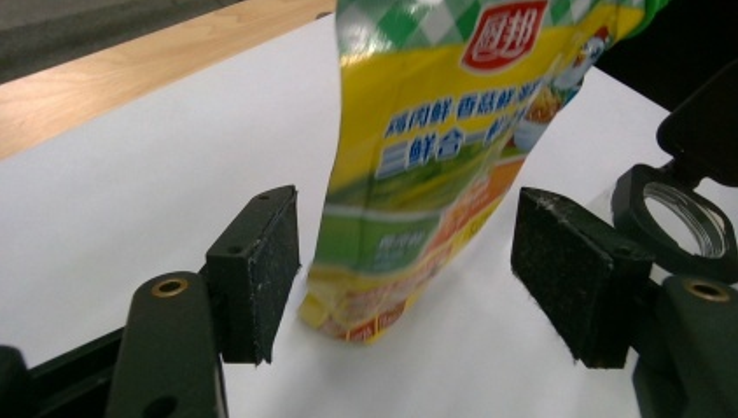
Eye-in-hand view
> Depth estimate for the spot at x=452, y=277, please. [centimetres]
26.3 cm
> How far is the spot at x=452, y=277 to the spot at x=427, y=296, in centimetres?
2.6 cm
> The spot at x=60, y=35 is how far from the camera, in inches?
47.8 in
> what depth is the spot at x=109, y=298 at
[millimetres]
193 mm
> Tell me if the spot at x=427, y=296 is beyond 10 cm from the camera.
yes
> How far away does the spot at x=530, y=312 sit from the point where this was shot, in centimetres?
26.5 cm
